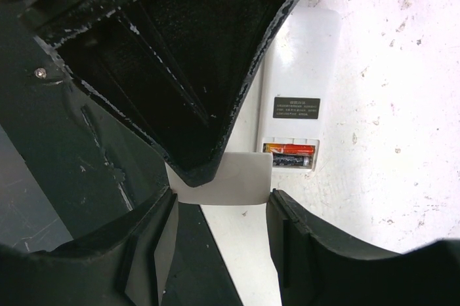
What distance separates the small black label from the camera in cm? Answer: approximately 22.9 centimeters
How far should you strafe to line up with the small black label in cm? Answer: 5.5 centimeters to the right
